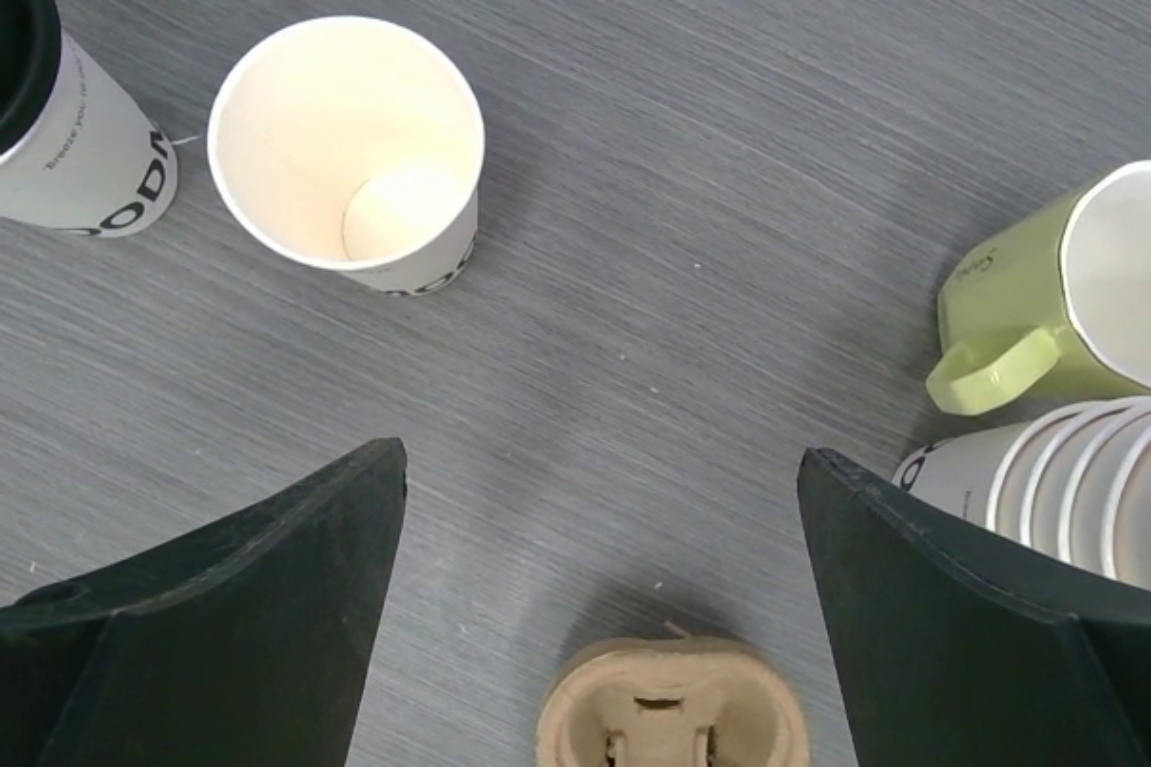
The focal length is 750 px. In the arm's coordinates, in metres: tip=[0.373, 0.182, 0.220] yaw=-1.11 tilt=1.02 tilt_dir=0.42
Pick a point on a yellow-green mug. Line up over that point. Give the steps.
Yellow-green mug: at (1110, 301)
Going straight down, the gripper lands at: (574, 476)
Error right in the picture ≈ 0.235 m
Error up in the picture ≈ 0.078 m
Picture right, in the arm's axes = (cos(yaw), sin(yaw)) = (cos(-1.11), sin(-1.11)) = (0.445, -0.896)
Picture up, in the arm's axes = (-sin(yaw), cos(yaw)) = (0.896, 0.445)
Move = error right * picture right + error up * picture up = 0.235 * (0.445, -0.896) + 0.078 * (0.896, 0.445) = (0.174, -0.176) m
Target = tip + move = (0.373, 0.182) + (0.174, -0.176) = (0.547, 0.006) m
Length of the move = sqrt(0.174^2 + (-0.176)^2) = 0.247 m
Lined up to begin with (within 0.02 m)? 0.247 >= 0.02, so no
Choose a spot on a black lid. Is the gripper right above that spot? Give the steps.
Black lid: at (31, 42)
Going straight down, the gripper lands at: (574, 476)
Error right in the picture ≈ -0.175 m
Error up in the picture ≈ 0.131 m
Picture right, in the arm's axes = (cos(yaw), sin(yaw)) = (cos(-1.11), sin(-1.11)) = (0.445, -0.896)
Picture up, in the arm's axes = (-sin(yaw), cos(yaw)) = (0.896, 0.445)
Move = error right * picture right + error up * picture up = -0.175 * (0.445, -0.896) + 0.131 * (0.896, 0.445) = (0.040, 0.215) m
Target = tip + move = (0.373, 0.182) + (0.040, 0.215) = (0.413, 0.397) m
Length of the move = sqrt(0.040^2 + 0.215^2) = 0.219 m
Lined up (within 0.02 m)? 0.219 >= 0.02, so no
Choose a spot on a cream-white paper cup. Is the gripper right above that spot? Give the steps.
Cream-white paper cup: at (345, 130)
Going straight down, the gripper lands at: (574, 476)
Error right in the picture ≈ -0.096 m
Error up in the picture ≈ 0.138 m
Picture right, in the arm's axes = (cos(yaw), sin(yaw)) = (cos(-1.11), sin(-1.11)) = (0.445, -0.896)
Picture up, in the arm's axes = (-sin(yaw), cos(yaw)) = (0.896, 0.445)
Move = error right * picture right + error up * picture up = -0.096 * (0.445, -0.896) + 0.138 * (0.896, 0.445) = (0.081, 0.147) m
Target = tip + move = (0.373, 0.182) + (0.081, 0.147) = (0.454, 0.329) m
Length of the move = sqrt(0.081^2 + 0.147^2) = 0.168 m
Lined up (within 0.02 m)? 0.168 >= 0.02, so no
